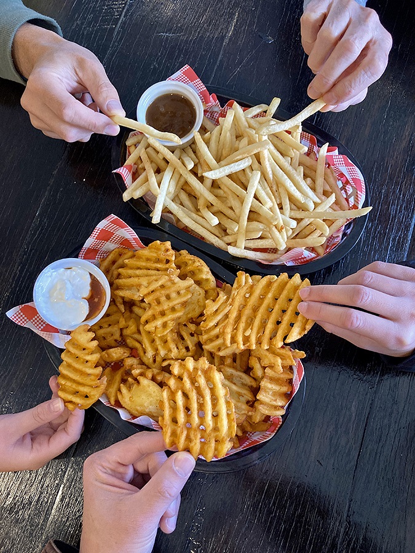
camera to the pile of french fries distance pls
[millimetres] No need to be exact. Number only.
508
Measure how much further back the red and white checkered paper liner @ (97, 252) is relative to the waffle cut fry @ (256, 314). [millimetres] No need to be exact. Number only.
70
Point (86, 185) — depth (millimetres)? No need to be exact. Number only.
538
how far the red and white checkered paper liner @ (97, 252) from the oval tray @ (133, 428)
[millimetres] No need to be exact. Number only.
150
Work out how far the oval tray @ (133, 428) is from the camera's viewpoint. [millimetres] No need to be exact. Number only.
452
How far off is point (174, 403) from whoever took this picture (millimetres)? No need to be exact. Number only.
411
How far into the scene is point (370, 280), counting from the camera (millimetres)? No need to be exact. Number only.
437
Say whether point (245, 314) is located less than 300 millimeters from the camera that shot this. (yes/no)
no
